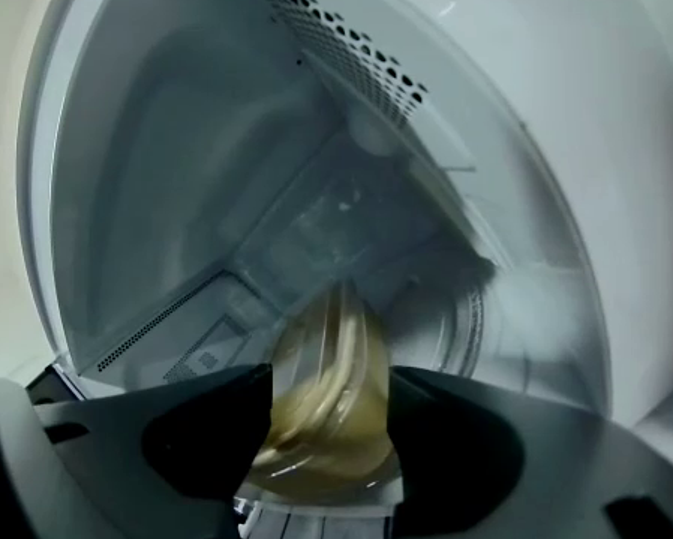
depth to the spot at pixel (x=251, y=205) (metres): 0.261
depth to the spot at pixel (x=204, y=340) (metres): 0.273
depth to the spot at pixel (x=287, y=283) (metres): 0.365
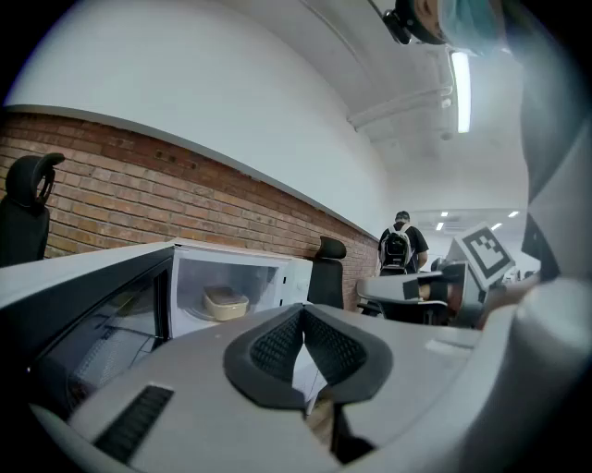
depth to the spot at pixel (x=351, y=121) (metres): 1.548
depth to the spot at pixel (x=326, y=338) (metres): 0.075
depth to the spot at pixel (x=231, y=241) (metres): 0.760
